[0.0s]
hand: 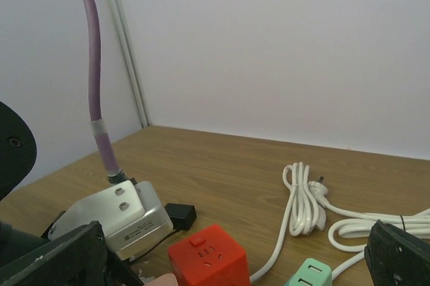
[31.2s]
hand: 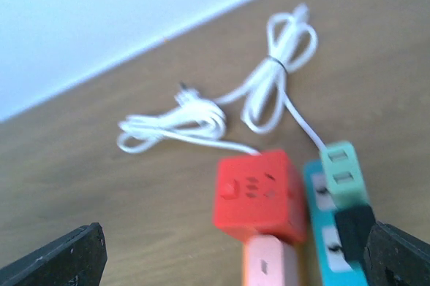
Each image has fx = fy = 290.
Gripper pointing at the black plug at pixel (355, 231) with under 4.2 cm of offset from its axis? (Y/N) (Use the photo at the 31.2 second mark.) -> N
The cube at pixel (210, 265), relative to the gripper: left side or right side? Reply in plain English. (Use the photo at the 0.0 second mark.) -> To line up with the cube at pixel (210, 265), the gripper must shift left.
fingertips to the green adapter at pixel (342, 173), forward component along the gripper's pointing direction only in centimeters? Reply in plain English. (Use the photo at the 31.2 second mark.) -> Measured along the approach axis, the fingertips are short of the green adapter at pixel (342, 173) by 10.7 cm.
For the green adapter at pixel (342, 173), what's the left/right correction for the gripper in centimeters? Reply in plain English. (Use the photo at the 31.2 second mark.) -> The sideways correction needed to align the end effector with the green adapter at pixel (342, 173) is 7.8 cm right.
